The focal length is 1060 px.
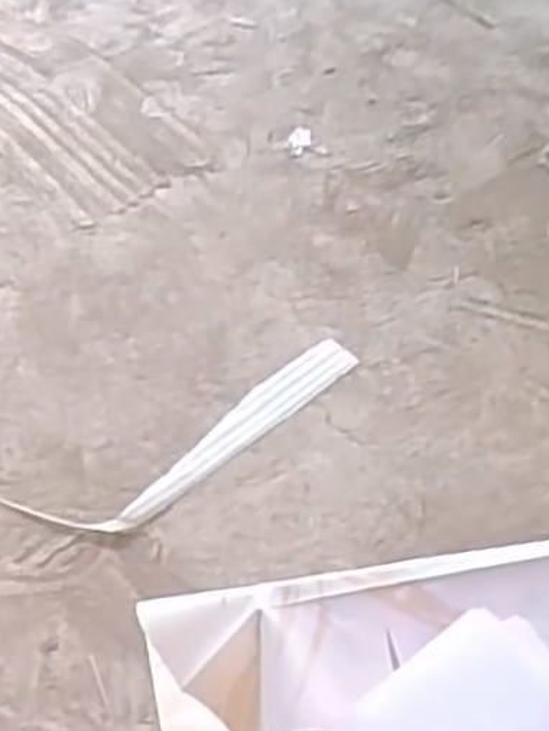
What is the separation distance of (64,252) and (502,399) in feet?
2.09

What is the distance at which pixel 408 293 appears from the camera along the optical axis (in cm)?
147.9

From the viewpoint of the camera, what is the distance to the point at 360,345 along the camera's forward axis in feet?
4.64

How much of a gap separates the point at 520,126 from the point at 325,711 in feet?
4.44

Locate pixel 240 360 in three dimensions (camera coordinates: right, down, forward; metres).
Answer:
(-0.046, -0.006, 1.404)

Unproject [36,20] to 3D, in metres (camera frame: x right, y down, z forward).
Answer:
(-0.422, -0.607, 1.897)

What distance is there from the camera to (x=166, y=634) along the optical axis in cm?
61.2

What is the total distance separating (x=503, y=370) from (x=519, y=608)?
0.84 m

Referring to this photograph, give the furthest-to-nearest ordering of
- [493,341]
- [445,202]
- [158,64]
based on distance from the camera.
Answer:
1. [158,64]
2. [445,202]
3. [493,341]

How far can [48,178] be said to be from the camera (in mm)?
1617

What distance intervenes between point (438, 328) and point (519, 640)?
0.91m

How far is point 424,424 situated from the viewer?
4.382 feet

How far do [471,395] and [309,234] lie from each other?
1.168 ft

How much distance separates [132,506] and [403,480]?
0.33 meters

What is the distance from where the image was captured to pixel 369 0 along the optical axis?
188.3 cm

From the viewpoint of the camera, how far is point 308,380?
1374 millimetres

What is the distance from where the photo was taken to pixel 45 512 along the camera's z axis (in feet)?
4.10

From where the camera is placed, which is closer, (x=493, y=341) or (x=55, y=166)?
(x=493, y=341)

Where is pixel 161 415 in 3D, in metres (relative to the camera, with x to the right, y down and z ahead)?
(-0.143, 0.063, 1.327)

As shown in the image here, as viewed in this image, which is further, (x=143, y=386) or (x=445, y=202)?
(x=445, y=202)

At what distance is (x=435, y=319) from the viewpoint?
1.45 metres

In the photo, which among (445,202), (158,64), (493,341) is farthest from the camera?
(158,64)
